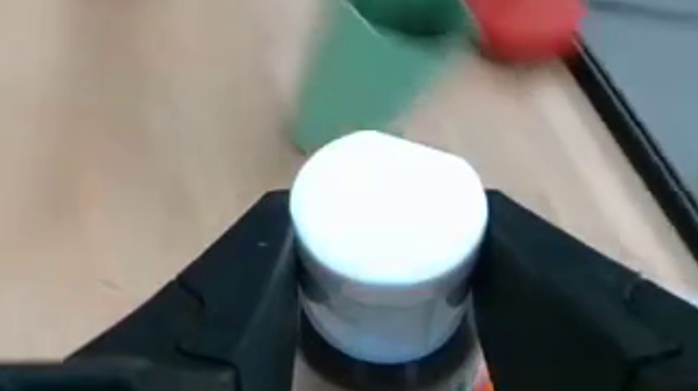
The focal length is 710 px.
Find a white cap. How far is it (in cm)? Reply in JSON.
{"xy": [385, 203], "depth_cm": 9.6}
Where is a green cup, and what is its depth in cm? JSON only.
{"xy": [416, 16], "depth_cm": 42.9}
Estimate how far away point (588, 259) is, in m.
0.079
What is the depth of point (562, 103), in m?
0.616
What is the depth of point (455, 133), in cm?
53.4
